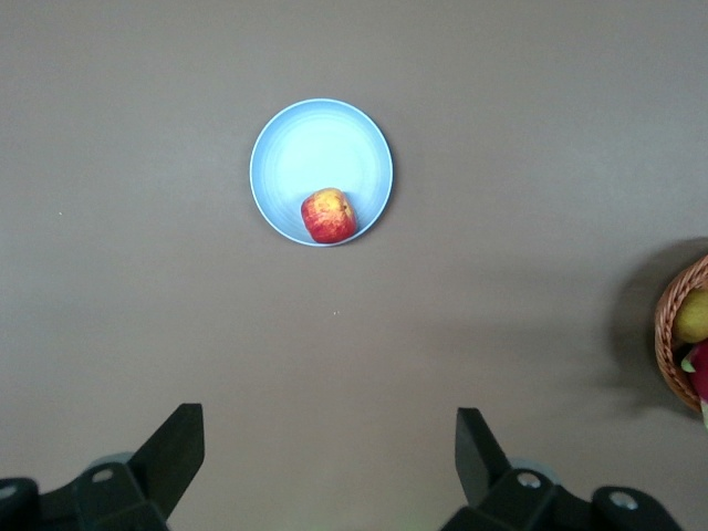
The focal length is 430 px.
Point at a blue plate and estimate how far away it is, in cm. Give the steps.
Position in the image: (314, 149)
Endpoints: (250, 172), (392, 172)
Size in the image = 392 − 250 = 142 px
True size ≈ 19.8 cm
Depth = focal length × true size / size in the image = 430 × 19.8 / 142 = 60.0 cm
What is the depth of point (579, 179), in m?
0.582
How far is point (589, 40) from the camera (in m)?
0.556
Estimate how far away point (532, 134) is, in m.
0.579
